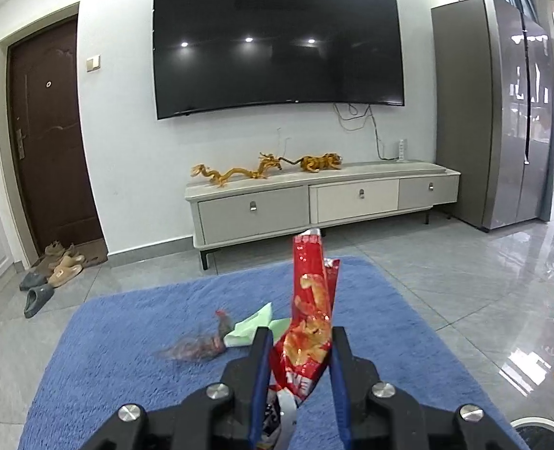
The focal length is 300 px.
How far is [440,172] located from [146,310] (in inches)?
76.79

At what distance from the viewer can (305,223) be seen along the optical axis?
162.5 cm

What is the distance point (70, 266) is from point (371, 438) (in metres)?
2.163

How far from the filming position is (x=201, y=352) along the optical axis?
338mm

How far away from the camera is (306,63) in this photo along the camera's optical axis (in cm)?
153.1

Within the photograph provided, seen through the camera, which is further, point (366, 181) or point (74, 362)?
point (366, 181)

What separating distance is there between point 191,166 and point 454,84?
1.875 meters

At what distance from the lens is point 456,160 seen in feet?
6.020

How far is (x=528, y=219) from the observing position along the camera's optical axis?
187.7 cm

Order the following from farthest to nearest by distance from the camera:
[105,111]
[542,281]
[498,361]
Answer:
[105,111] > [542,281] > [498,361]

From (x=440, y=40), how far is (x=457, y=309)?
195.0 cm

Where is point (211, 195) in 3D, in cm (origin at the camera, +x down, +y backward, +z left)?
(-15.0, -142.6, 32.3)

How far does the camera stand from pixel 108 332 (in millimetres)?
400

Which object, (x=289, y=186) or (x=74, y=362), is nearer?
(x=74, y=362)

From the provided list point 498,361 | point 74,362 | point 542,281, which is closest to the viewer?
point 74,362

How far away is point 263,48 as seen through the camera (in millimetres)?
1438

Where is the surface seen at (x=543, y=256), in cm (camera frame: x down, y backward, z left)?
(14.7, -131.8, -172.4)

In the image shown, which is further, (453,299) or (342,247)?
(342,247)

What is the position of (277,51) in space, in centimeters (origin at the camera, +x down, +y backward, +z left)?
(-98.9, -146.5, 1.5)

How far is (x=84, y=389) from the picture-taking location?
11.31 inches

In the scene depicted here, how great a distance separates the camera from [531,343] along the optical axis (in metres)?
0.740

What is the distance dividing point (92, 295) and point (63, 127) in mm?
1404

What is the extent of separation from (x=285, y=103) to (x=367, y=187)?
0.681 metres
